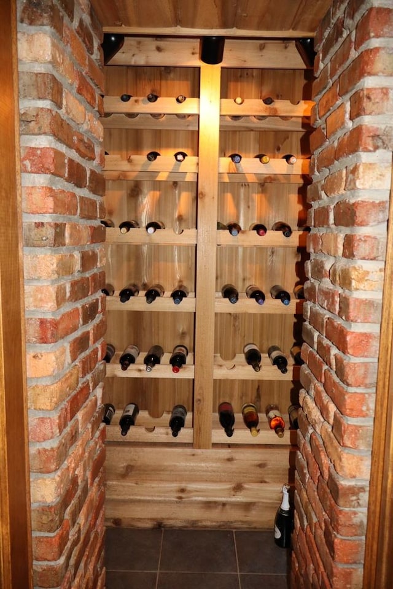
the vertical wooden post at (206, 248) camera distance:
8 feet
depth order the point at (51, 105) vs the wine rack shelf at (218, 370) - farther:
The wine rack shelf at (218, 370)
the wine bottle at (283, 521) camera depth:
9 feet
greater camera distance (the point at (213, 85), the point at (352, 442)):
The point at (213, 85)
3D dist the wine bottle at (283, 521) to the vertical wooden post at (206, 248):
4 feet
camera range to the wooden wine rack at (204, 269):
8 feet
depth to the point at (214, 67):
8 feet
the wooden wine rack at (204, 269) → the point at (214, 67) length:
3 feet
